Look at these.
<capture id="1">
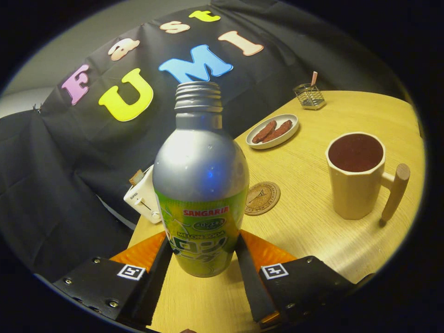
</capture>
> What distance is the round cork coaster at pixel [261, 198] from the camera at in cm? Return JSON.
{"result_cm": 31.4}
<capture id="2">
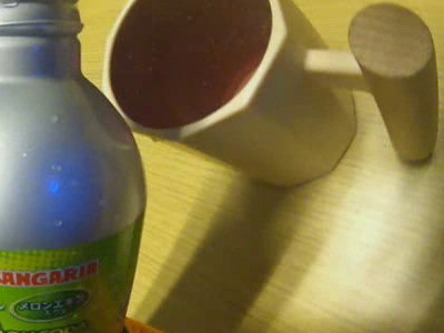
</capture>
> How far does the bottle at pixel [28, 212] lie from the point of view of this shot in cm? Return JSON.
{"result_cm": 6.6}
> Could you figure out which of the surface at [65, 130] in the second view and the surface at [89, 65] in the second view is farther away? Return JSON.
{"result": "surface at [89, 65] in the second view"}
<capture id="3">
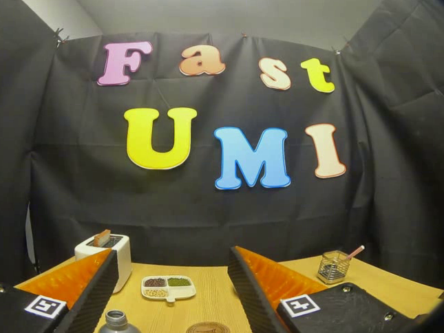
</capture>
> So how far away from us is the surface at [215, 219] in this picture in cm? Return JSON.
{"result_cm": 92.0}
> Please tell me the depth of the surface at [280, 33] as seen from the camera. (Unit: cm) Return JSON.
{"result_cm": 193.9}
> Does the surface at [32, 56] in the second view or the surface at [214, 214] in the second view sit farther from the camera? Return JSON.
{"result": "surface at [214, 214] in the second view"}
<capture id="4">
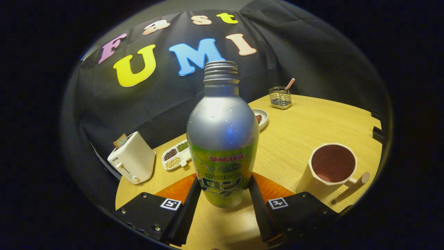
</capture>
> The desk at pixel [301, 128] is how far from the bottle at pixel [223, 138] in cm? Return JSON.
{"result_cm": 35.3}
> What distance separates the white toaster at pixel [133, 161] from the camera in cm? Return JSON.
{"result_cm": 26.9}
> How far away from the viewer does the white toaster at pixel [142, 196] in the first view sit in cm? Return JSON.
{"result_cm": 41.0}
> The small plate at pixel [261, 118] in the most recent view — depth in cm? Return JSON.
{"result_cm": 44.0}
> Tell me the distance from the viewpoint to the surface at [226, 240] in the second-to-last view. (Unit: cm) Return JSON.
{"result_cm": 91.3}
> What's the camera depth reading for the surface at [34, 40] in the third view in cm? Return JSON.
{"result_cm": 69.1}
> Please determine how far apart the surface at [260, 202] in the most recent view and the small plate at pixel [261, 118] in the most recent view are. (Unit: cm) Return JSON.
{"result_cm": 40.2}
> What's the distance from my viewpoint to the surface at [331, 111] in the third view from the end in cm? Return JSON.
{"result_cm": 15.0}
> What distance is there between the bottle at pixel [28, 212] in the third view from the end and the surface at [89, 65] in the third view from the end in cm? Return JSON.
{"result_cm": 33.4}
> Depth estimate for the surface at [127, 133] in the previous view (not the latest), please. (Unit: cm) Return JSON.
{"result_cm": 90.8}
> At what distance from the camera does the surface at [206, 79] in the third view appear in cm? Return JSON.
{"result_cm": 104.1}
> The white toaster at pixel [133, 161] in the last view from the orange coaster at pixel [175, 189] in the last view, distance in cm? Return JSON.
{"result_cm": 31.0}
